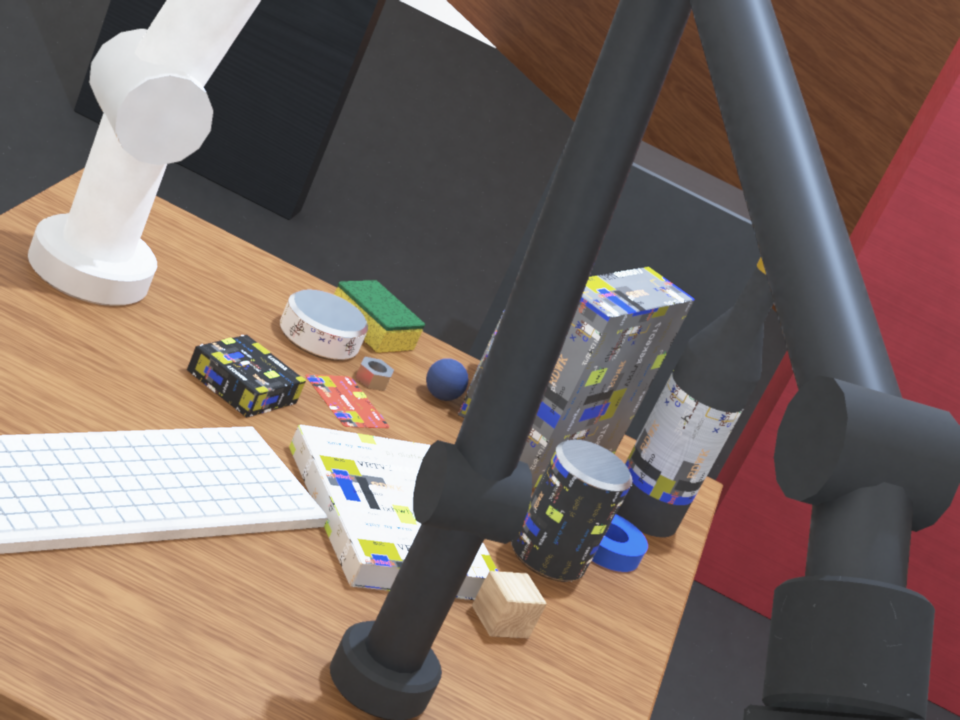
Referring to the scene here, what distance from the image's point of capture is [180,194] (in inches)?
167.42

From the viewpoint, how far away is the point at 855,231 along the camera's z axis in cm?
367.3

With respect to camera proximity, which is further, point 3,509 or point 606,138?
point 3,509

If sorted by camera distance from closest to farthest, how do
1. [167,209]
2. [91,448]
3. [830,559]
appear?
[830,559] → [91,448] → [167,209]

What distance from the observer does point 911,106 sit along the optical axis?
484.0cm

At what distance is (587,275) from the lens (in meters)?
1.288

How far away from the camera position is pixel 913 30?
4.853 m

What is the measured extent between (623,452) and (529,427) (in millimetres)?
632

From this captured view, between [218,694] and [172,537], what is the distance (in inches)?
7.03

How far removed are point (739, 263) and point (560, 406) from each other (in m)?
1.733

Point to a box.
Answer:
[246,375]

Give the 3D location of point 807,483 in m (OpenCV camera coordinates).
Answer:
(0.155, 0.058, 0.874)

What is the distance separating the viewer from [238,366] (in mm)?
1701

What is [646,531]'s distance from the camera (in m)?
1.800

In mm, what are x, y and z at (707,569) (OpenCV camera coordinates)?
(448, 413, 3645)

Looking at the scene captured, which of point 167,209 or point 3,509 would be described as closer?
point 3,509

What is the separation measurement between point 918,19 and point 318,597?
3.749 m

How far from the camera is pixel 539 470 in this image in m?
1.775
